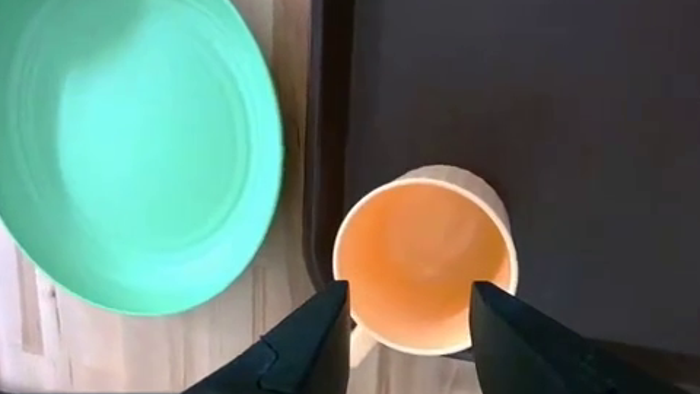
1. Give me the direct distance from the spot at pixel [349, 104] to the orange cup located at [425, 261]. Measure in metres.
Roughly 0.113 m.
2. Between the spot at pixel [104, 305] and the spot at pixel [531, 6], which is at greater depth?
The spot at pixel [104, 305], I'd say.
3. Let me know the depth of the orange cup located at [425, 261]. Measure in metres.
Roughly 0.304 m from the viewpoint.
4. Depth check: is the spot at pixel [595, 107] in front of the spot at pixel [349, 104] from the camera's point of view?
Yep
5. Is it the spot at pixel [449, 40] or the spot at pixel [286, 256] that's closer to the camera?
That's the spot at pixel [449, 40].
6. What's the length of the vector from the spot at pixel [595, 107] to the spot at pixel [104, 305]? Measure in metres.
My estimate is 0.359 m.
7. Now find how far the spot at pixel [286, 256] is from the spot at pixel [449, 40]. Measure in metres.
roughly 0.182 m
